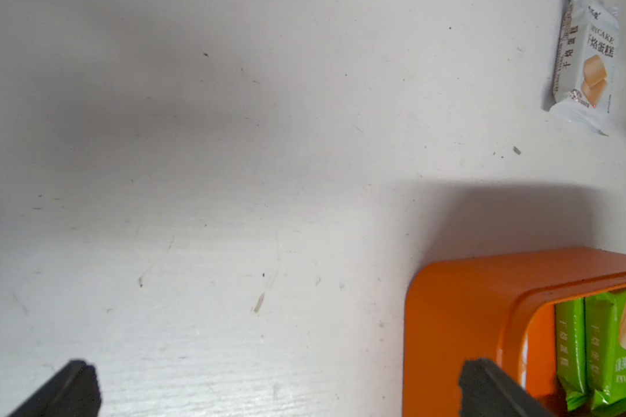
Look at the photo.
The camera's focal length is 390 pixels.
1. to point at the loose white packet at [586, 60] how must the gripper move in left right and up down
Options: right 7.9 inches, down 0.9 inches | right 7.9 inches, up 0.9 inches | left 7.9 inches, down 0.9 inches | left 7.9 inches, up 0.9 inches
right 7.9 inches, up 0.9 inches
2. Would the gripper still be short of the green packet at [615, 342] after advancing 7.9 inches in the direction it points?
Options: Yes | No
No
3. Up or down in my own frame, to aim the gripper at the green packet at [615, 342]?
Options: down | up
down
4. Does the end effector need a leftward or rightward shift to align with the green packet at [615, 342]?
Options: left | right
right
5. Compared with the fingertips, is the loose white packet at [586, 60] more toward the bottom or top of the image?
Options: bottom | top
top
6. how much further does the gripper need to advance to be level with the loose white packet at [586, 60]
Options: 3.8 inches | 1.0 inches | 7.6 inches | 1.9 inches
7.6 inches
